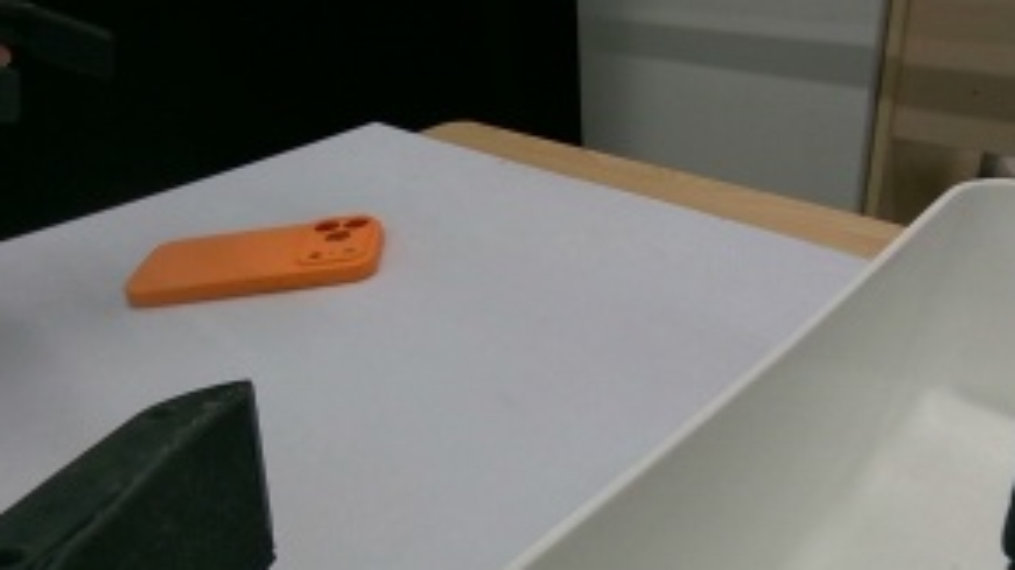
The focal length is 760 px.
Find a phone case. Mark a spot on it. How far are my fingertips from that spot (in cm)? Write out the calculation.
Where the fingertips would meet: at (625, 400), depth ≈ 11.2 cm
Phone case: at (260, 260), depth ≈ 46.5 cm
Ahead = object depth − fingertip depth = 46.5 − 11.2 = 35.3 cm
Right of the fingertips ≈ -19.6 cm
Down from the fingertips ≈ -6.5 cm
Distance = √(ahead² + right² + down²) = √(35.3² + (-19.6)² + (-6.5)²) = 40.9 cm
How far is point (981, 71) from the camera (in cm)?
129.1
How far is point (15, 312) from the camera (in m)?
0.460
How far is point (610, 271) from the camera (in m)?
0.442
